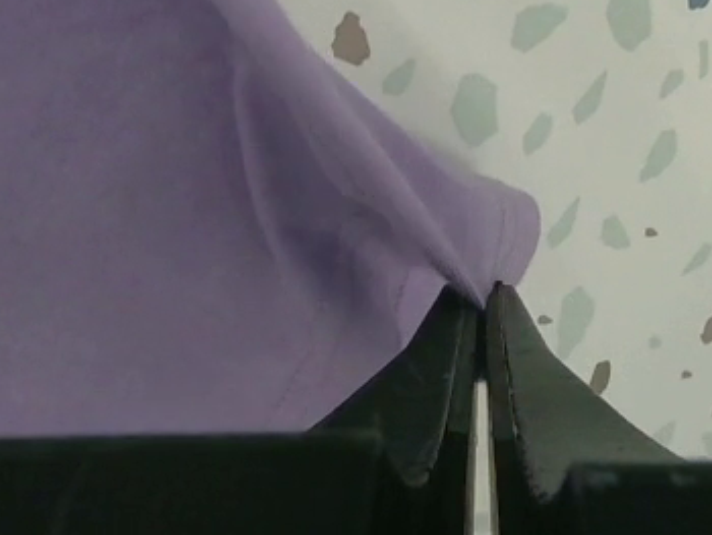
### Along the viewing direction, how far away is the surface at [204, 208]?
The camera is 17.9 centimetres from the surface at [204, 208].

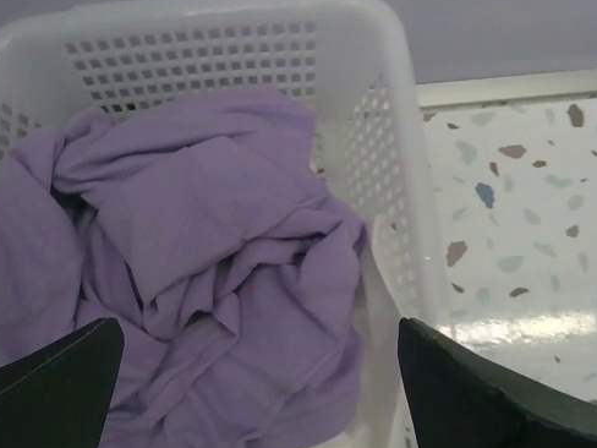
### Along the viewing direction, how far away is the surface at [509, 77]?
The camera is 40.1 centimetres from the surface at [509, 77].

